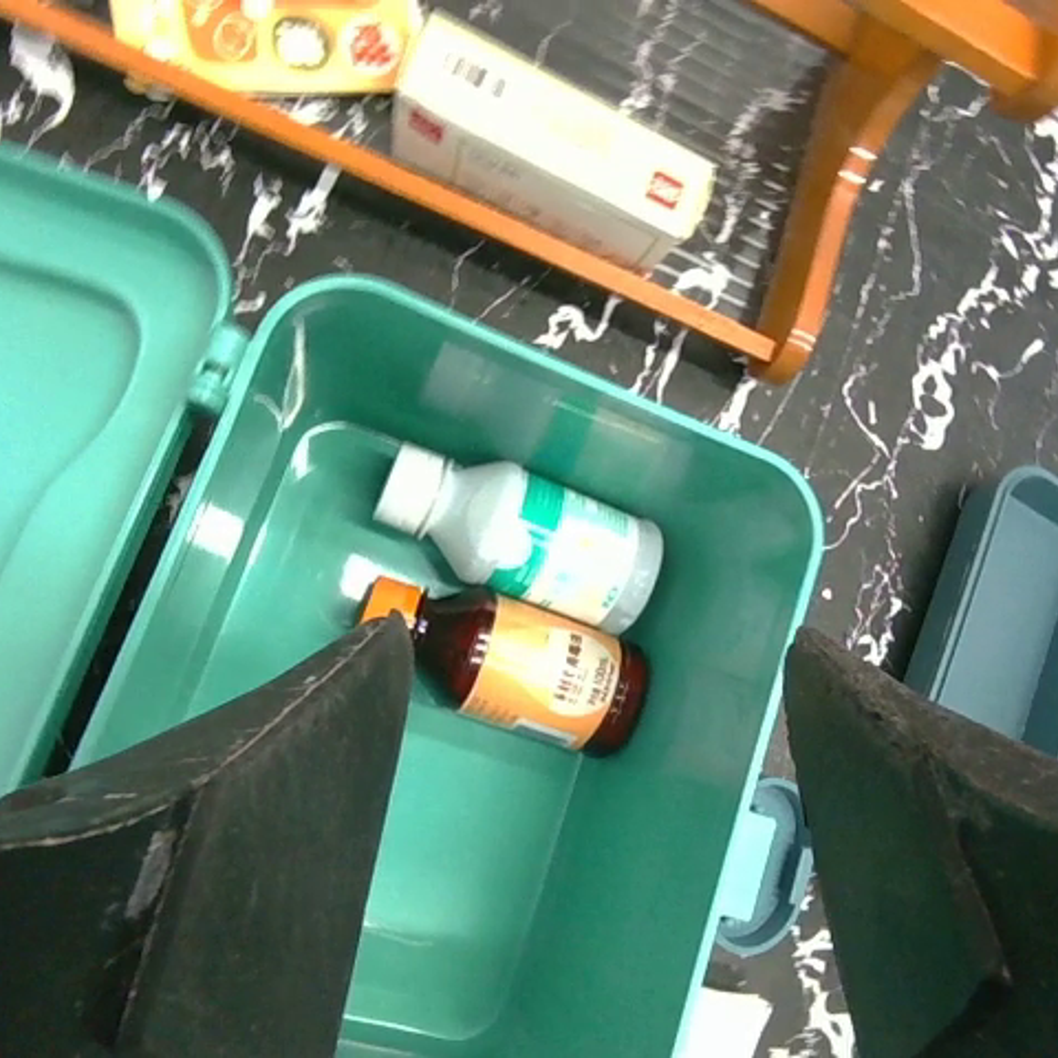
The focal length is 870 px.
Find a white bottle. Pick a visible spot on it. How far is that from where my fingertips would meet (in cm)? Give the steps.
Where the fingertips would meet: pixel (592, 645), depth ~ 14.9 cm
White bottle: pixel (534, 541), depth ~ 29.4 cm
Ahead = object depth - fingertip depth = 29.4 - 14.9 = 14.5 cm
Right of the fingertips ~ -2.2 cm
Down from the fingertips ~ -1.7 cm
Straight-line distance = sqrt(ahead**2 + right**2 + down**2) = sqrt(14.5**2 + (-2.2)**2 + (-1.7)**2) = 14.8 cm
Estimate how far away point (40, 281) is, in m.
0.229
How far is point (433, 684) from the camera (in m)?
0.294
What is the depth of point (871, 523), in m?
0.396
